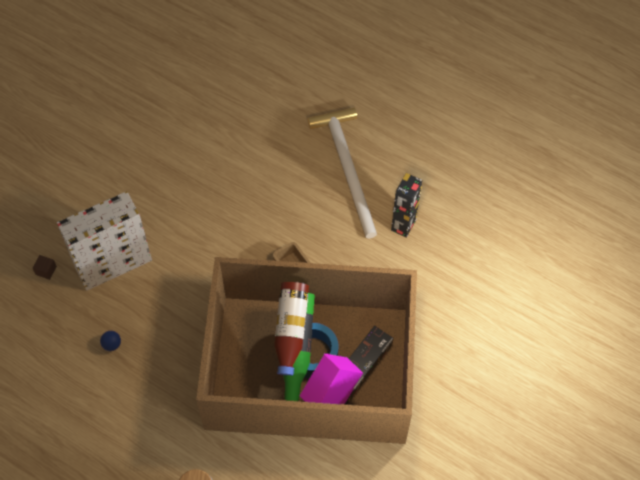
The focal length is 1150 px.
(1) Depth to the box seen at (105, 240), please. No need to be exact. Write numbers in words.
Solution: Two hundred thirty centimetres.
(2) depth from camera for the hammer seen at (346, 161)
No need to be exact. Write numbers in words.
Solution: Two hundred fifty-five centimetres.
(3) Does the block seen at (331, 381) fall at a range of less than 400 centimetres from the camera? Answer yes or no.
Solution: Yes.
(4) camera to the spot at pixel (326, 342) distance pls
No need to be exact. Write numbers in words.
Solution: Two hundred thirty-six centimetres.
